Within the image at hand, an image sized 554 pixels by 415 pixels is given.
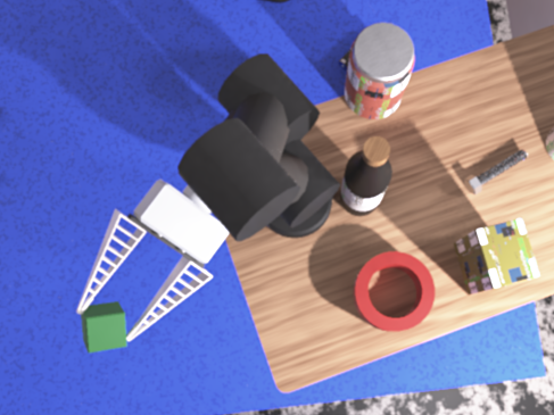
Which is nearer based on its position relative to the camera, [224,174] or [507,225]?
[224,174]

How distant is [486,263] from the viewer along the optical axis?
0.738 metres

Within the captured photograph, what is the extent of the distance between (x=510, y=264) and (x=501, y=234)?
4.0 centimetres

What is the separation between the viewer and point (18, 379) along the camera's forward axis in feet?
2.827

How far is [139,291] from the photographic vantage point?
87.9 cm

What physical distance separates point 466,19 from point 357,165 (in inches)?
15.23

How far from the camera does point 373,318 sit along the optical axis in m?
0.804

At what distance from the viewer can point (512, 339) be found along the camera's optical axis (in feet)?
2.733

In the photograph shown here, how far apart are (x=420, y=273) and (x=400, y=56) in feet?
0.961

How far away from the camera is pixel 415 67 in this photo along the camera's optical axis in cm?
93.0

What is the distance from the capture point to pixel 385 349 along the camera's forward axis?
0.840m

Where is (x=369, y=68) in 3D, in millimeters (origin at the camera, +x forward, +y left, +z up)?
(782, -120, 180)

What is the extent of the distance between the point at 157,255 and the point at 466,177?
0.472 meters

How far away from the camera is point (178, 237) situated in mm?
697

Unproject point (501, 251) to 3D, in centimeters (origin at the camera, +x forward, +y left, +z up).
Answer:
(73.9, -28.6, -5.6)
